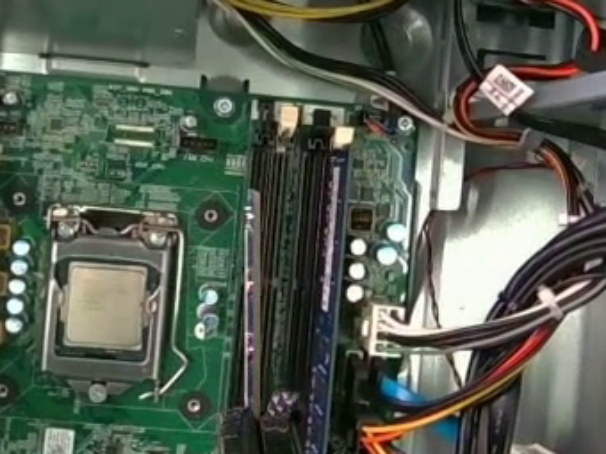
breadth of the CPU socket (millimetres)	49
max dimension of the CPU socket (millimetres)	70
